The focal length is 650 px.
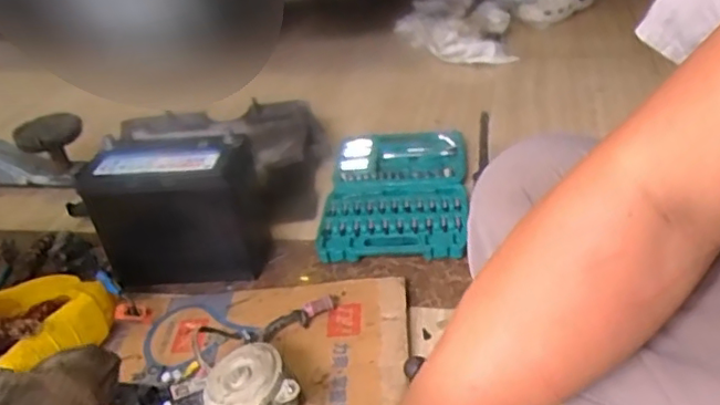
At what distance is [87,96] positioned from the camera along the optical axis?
173.5cm

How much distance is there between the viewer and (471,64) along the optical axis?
1.838 meters

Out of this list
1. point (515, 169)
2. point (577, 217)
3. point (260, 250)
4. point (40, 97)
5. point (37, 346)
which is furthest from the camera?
point (40, 97)

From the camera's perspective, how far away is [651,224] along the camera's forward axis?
0.317 meters

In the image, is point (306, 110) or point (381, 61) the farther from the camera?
point (381, 61)

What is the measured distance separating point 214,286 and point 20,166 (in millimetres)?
521

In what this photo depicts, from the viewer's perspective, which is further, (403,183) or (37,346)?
(403,183)

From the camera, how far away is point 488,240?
43.8cm

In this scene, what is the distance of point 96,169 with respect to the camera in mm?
954

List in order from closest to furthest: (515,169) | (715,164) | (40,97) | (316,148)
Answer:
(715,164) → (515,169) → (316,148) → (40,97)

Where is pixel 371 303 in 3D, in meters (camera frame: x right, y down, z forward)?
(0.017, 0.147, 0.942)

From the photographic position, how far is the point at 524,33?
2063mm

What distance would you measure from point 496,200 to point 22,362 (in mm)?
644

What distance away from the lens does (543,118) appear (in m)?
1.498

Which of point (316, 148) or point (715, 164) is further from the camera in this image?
point (316, 148)

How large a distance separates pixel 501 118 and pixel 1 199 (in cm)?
108.2

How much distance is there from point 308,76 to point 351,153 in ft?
1.355

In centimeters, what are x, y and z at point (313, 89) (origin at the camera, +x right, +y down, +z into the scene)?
(-11.4, -28.2, 161.9)

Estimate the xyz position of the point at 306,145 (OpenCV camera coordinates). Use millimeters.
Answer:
(-105, -114, 1302)

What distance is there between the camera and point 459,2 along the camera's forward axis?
2254 millimetres

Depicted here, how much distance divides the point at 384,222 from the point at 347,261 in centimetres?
10.4

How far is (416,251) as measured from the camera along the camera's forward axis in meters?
1.047

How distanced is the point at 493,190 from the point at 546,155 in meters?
0.045
